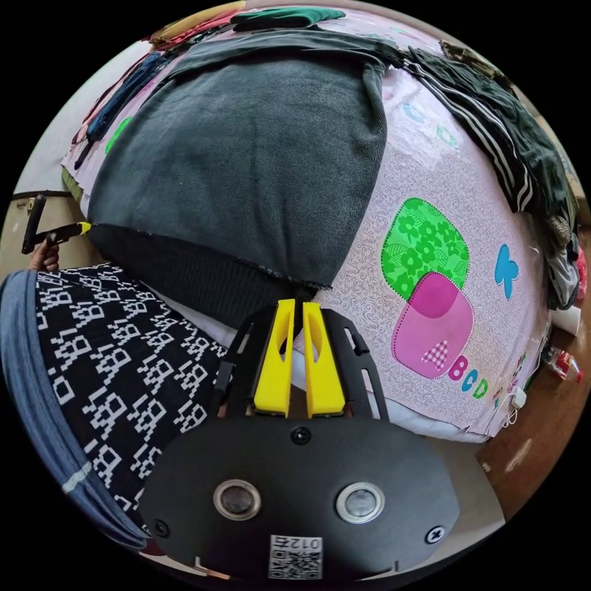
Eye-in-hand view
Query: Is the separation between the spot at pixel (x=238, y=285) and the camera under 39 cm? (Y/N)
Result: Y
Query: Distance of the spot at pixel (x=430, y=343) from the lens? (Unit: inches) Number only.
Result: 7.4
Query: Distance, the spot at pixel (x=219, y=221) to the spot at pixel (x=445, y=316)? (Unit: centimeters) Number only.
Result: 31.6
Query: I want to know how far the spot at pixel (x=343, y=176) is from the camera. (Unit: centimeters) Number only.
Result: 15.9
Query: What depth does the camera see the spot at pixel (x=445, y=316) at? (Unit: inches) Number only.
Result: 7.1
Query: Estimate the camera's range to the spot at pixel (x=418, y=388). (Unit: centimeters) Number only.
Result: 19.8
